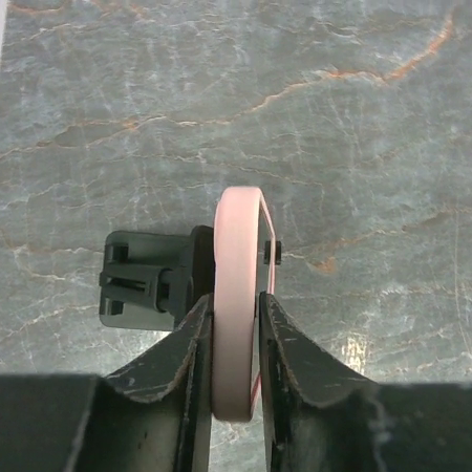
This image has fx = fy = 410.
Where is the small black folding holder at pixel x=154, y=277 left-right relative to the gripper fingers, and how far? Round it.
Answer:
Left by 5 centimetres.
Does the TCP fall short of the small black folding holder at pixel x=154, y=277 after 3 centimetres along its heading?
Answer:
Yes.
